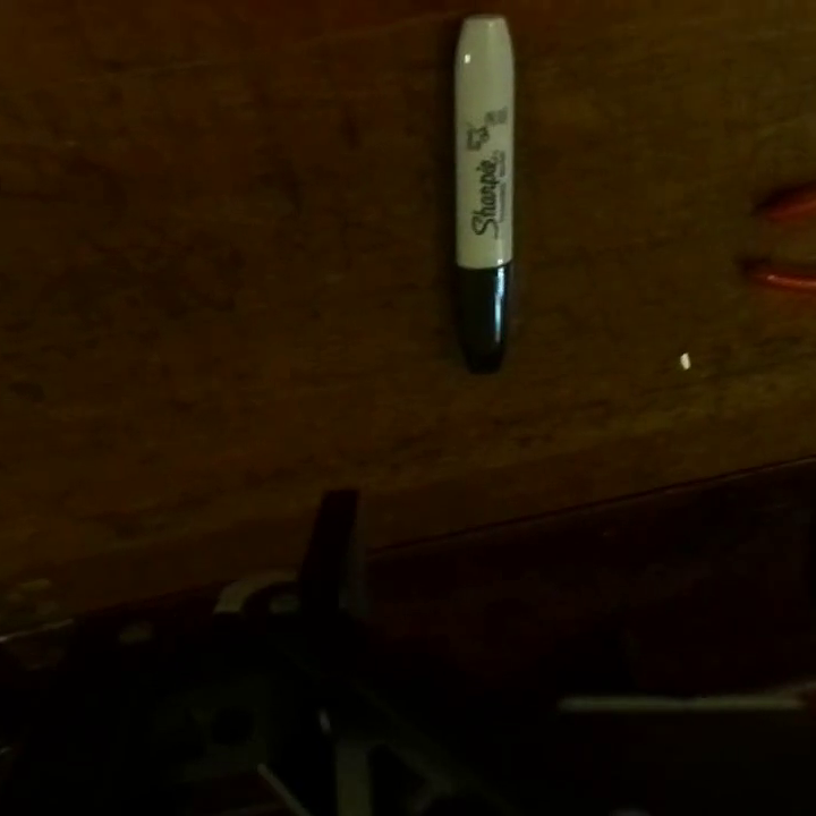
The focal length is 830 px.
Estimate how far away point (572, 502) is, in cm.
42.2
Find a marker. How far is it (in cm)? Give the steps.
Location: (482, 58)
Endpoints: (457, 193), (512, 193)
Size in pixels = 512 - 457 = 55 px
Physical size ~ 2.0 cm
Distance from the camera = focal length * physical size / size in pixels = 830 * 2.0 / 55 = 30.2 cm
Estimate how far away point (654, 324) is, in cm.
36.0
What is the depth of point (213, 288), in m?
0.33
